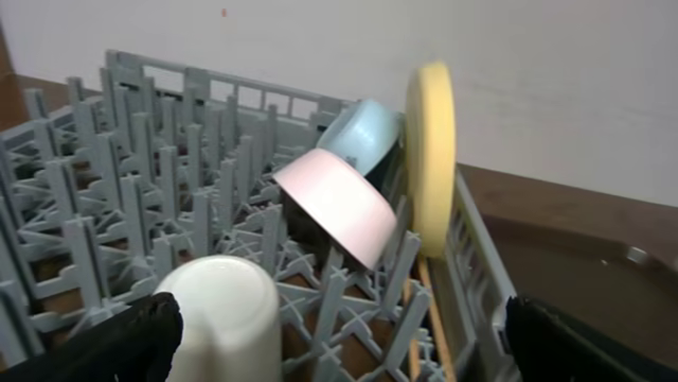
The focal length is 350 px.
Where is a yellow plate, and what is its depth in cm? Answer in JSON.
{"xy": [429, 137], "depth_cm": 26.1}
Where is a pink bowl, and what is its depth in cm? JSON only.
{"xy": [321, 181], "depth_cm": 25.8}
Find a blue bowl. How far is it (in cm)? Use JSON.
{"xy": [358, 138], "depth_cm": 37.6}
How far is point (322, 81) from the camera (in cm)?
56.9
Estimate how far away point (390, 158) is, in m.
0.398
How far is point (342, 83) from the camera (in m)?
0.570
